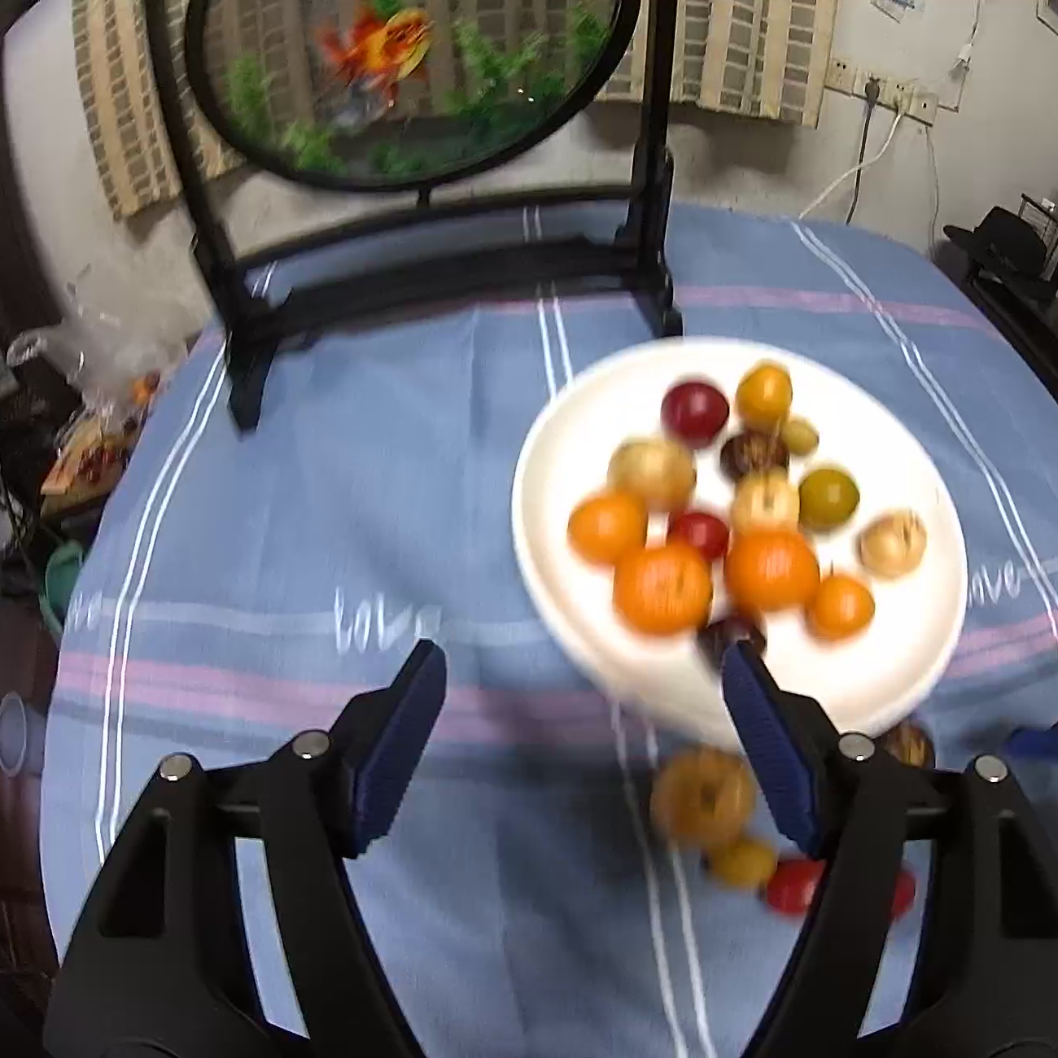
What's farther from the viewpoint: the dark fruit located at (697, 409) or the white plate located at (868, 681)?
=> The dark fruit
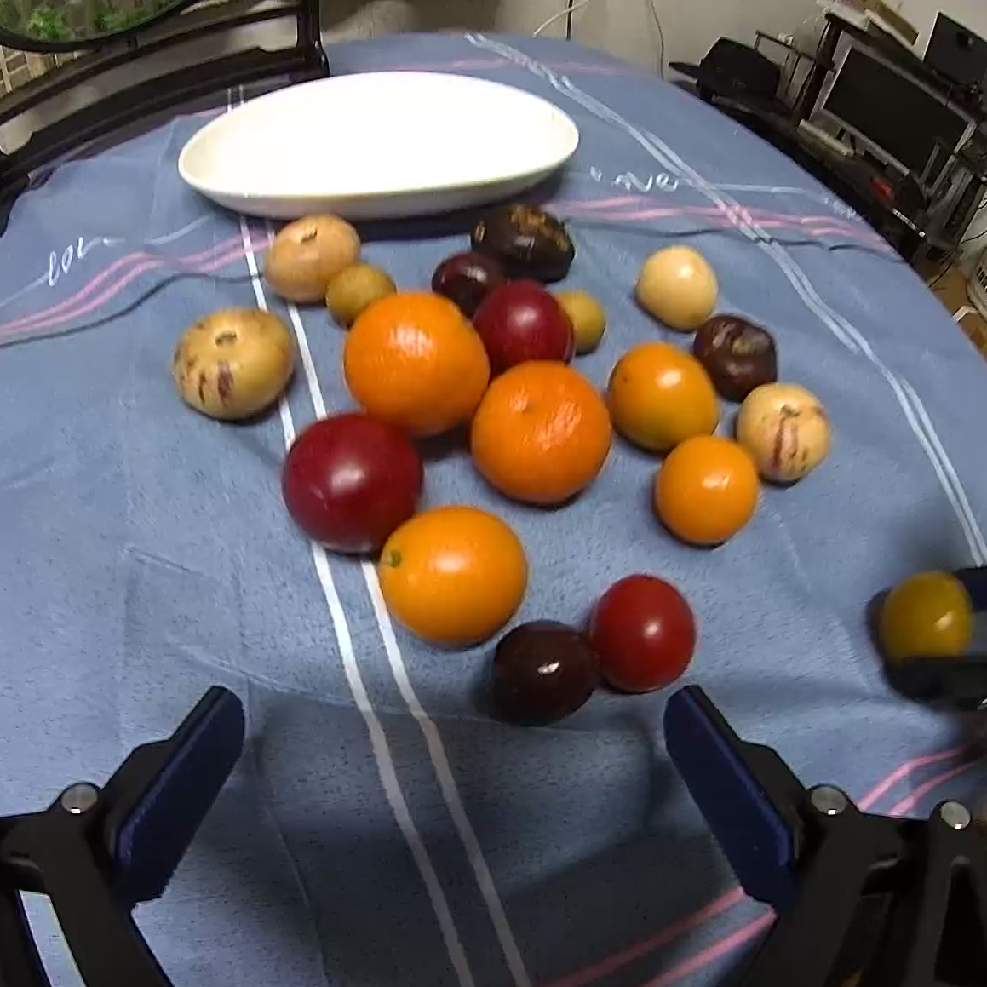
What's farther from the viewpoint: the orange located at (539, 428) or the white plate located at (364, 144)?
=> The white plate
